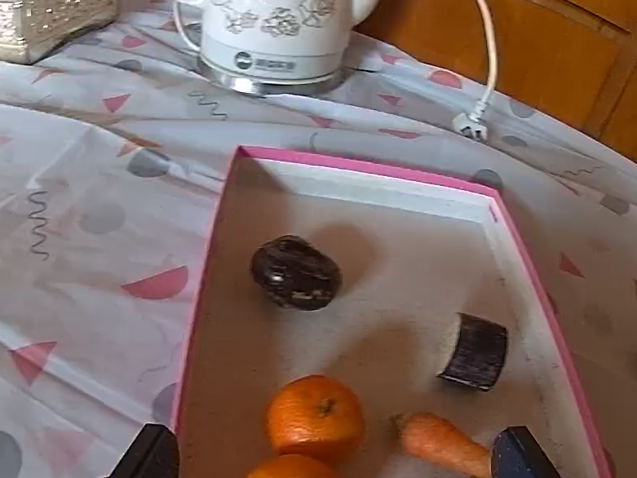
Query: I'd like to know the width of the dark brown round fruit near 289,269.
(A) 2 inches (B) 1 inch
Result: (A)
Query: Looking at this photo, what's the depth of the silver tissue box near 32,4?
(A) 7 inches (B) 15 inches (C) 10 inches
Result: (B)
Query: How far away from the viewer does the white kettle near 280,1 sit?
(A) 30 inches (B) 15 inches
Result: (B)
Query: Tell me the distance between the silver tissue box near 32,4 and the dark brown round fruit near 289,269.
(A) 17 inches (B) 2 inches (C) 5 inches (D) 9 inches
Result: (A)
